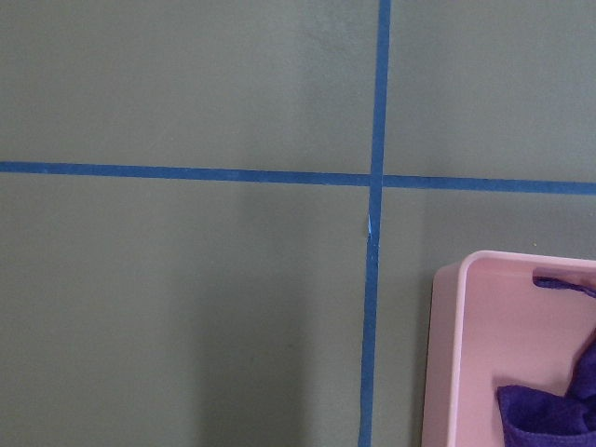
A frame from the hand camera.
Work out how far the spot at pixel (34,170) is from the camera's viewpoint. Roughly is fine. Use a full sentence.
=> The distance between the lens and the spot at pixel (34,170) is 380 mm.
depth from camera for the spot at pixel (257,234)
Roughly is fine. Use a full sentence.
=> In camera coordinates, the spot at pixel (257,234) has a depth of 360 mm.
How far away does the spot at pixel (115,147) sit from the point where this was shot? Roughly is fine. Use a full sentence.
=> The spot at pixel (115,147) appears at a camera distance of 376 mm.
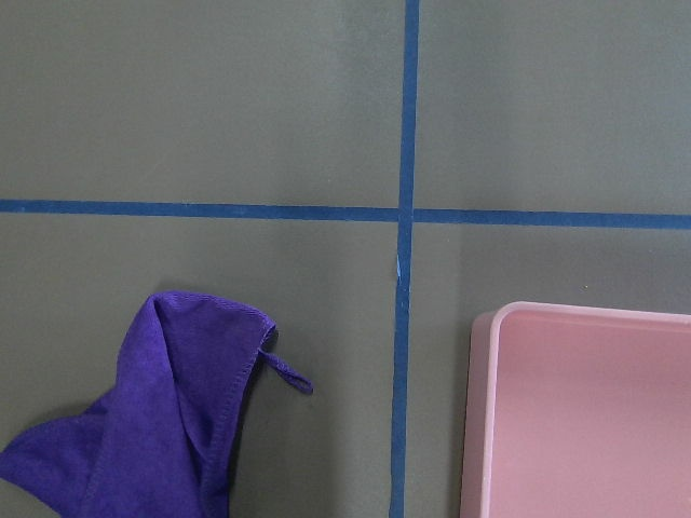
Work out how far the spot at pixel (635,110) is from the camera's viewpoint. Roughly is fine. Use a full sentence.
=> The distance between the lens and the spot at pixel (635,110) is 353 mm.
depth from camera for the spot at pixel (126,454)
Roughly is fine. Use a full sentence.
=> In camera coordinates, the spot at pixel (126,454) has a depth of 343 mm.
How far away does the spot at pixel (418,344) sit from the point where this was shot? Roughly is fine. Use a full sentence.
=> The spot at pixel (418,344) appears at a camera distance of 353 mm.
